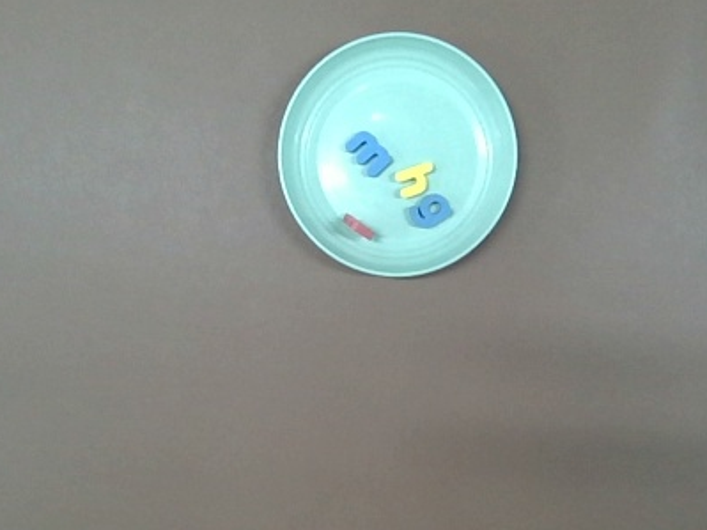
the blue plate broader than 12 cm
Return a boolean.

True

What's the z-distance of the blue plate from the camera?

Approx. 58.6 cm

